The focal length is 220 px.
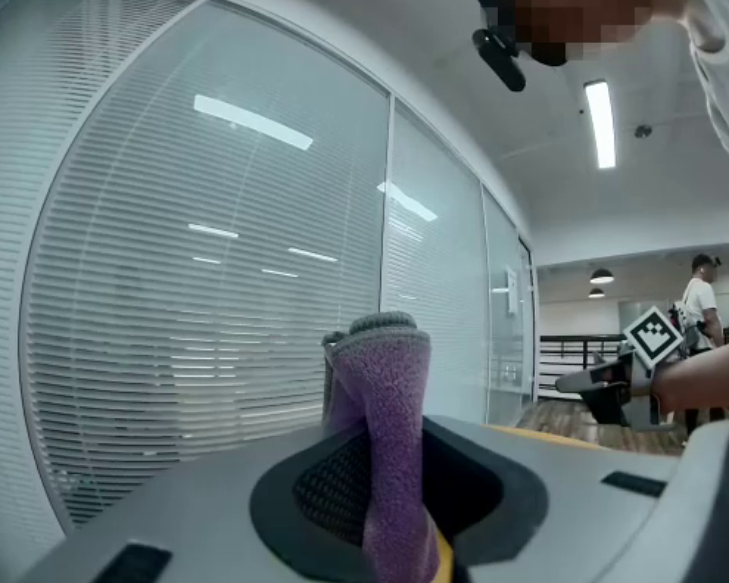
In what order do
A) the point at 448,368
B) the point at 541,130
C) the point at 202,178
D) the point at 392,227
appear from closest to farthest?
1. the point at 202,178
2. the point at 392,227
3. the point at 448,368
4. the point at 541,130

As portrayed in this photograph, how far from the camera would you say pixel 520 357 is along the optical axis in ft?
6.785

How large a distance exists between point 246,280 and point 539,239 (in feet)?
12.794

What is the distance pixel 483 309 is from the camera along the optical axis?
4.854 ft

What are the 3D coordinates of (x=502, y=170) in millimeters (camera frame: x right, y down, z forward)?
(1687, -1563, 2305)

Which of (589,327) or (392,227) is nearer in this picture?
(392,227)

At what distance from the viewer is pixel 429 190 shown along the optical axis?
1.183m

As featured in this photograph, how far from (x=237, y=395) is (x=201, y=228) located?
44.8 centimetres

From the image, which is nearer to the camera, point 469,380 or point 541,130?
point 469,380

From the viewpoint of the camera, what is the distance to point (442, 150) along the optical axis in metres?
1.360

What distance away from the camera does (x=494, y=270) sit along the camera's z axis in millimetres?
1680

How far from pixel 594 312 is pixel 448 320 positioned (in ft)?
16.808

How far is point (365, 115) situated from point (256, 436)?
4.437 ft

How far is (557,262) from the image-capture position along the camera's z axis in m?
2.637

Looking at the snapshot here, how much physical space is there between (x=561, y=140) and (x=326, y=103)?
10.185 feet

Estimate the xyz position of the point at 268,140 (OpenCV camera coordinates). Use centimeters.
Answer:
(-32.5, -50.0, 64.9)

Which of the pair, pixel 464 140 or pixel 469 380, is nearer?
pixel 469 380

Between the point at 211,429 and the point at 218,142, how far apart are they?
80.0 centimetres

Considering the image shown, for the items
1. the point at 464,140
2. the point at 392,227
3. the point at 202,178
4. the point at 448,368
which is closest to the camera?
the point at 202,178

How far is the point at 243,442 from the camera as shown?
0.509m

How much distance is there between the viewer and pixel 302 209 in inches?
28.17

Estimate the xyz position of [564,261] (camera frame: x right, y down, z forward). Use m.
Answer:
(2.952, -0.501, 2.557)

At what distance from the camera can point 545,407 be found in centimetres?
222.8
